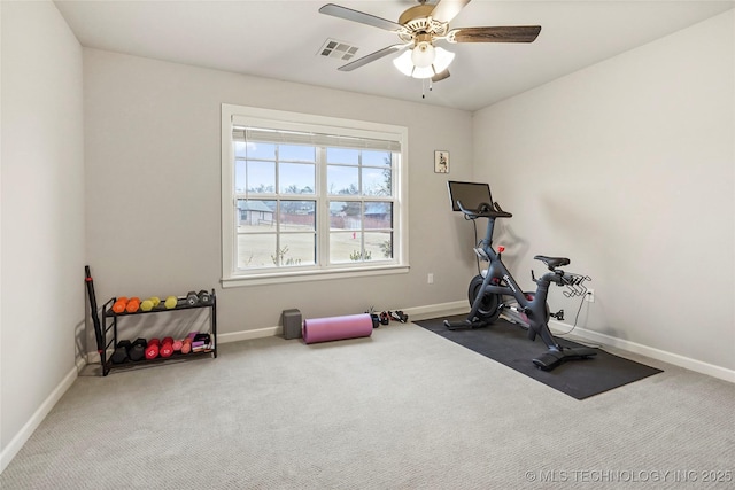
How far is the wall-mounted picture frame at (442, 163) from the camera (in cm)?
469.1
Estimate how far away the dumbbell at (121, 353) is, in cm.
286.7
